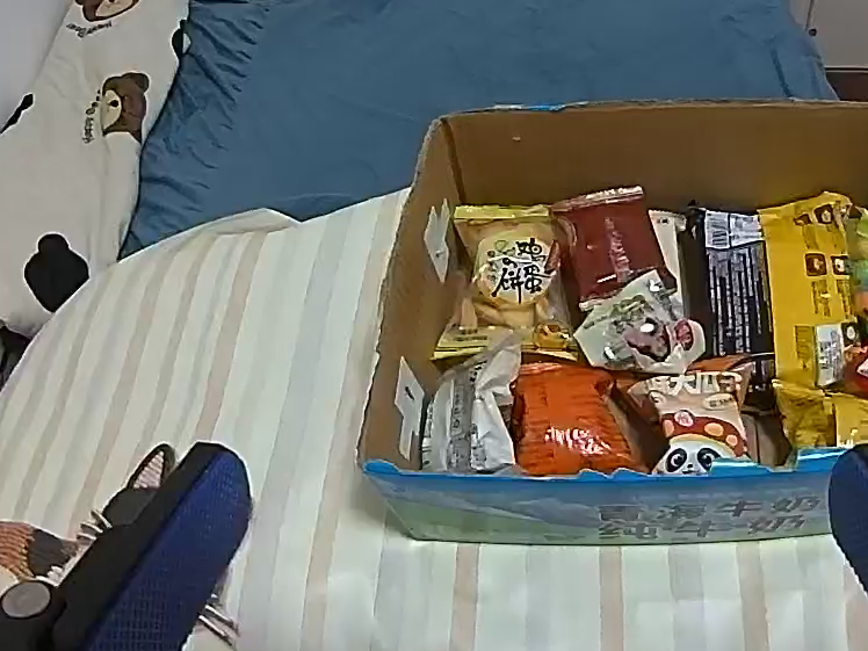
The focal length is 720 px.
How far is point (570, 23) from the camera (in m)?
1.354
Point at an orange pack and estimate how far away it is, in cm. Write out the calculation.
Location: (565, 419)
Opposite edges: (514, 422), (619, 415)
Apparent size = √((619 - 514)² + (422 - 415)²) = 105 px
Real size ≈ 6.0 cm
Distance from the camera = focal length · real size / apparent size = 720 · 6.0 / 105 = 41.1 cm
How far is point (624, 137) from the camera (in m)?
0.481
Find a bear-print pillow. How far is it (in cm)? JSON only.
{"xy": [55, 172], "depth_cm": 100.2}
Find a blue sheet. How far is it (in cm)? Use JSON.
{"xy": [474, 53], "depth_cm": 130.2}
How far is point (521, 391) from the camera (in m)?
0.403
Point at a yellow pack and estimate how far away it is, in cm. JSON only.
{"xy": [807, 301], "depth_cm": 42.6}
